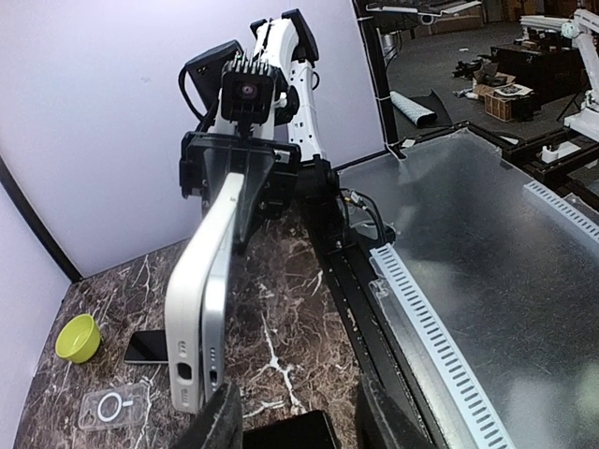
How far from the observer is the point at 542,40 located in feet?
7.65

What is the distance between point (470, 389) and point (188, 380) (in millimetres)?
352

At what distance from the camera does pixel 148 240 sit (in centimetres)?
85.6

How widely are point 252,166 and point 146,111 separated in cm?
57.6

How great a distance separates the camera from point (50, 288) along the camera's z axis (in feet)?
2.41

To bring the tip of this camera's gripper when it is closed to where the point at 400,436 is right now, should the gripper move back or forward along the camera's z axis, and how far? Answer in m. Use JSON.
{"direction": "back", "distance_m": 0.034}

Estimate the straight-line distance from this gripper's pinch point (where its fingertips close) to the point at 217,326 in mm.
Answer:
34

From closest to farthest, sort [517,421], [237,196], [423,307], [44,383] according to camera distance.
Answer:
[237,196] < [517,421] < [423,307] < [44,383]

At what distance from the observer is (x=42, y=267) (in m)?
0.73

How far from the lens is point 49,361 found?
547mm

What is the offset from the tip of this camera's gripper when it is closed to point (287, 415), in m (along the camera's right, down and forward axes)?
(-0.008, 0.187, 0.267)

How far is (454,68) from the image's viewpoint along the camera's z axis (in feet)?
12.11

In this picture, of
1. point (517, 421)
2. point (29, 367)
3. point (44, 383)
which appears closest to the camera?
point (517, 421)

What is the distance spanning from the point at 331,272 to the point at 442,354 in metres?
0.24

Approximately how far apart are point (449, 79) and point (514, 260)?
156.82 inches

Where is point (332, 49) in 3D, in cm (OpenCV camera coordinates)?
(9.5, -40.9, 66.3)

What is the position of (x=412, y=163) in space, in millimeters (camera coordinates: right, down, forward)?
(296, -154, 742)

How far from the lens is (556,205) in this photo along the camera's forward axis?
47.3 cm

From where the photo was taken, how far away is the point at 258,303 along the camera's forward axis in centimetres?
53.4

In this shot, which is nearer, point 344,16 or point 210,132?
point 210,132

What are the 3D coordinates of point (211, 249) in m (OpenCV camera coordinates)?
(-0.029, 0.009, 0.116)

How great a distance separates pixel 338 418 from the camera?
1.111 ft

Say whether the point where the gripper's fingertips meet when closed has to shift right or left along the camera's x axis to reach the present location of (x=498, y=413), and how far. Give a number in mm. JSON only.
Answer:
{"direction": "right", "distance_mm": 233}

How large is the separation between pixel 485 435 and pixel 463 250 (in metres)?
0.30

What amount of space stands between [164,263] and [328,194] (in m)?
0.43

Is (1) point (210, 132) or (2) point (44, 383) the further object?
(2) point (44, 383)

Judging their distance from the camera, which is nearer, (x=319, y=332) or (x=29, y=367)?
(x=319, y=332)
